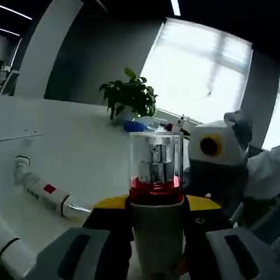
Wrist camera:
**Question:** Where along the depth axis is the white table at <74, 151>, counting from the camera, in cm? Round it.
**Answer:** 37 cm

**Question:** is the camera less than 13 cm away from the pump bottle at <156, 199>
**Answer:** Yes

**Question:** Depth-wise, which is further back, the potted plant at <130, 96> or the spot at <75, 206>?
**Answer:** The potted plant at <130, 96>

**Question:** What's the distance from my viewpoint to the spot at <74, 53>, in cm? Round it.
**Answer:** 281 cm

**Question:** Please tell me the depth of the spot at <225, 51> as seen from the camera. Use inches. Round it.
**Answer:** 73 in

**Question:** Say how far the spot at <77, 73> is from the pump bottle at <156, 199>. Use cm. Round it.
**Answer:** 344 cm

